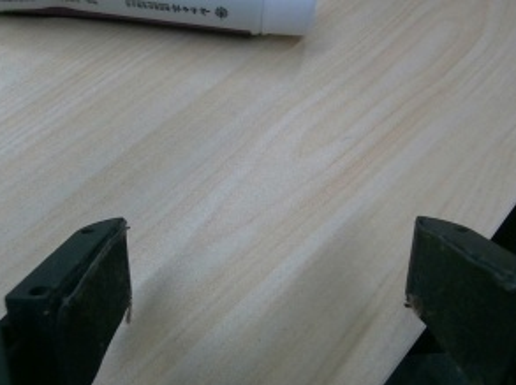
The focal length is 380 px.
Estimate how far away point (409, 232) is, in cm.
12.6
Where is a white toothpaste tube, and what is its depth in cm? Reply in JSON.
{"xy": [266, 21], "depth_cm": 14.8}
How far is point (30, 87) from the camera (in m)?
0.146
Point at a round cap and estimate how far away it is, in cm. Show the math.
Position in the image: (298, 20)
Opposite edges: (263, 17), (312, 17)
Span in the image = 312 - 263 = 49 px
Actual span ≈ 1.9 cm
Depth = focal length × actual span / span in the image = 380 × 1.9 / 49 = 14.7 cm
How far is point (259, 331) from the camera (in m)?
0.111
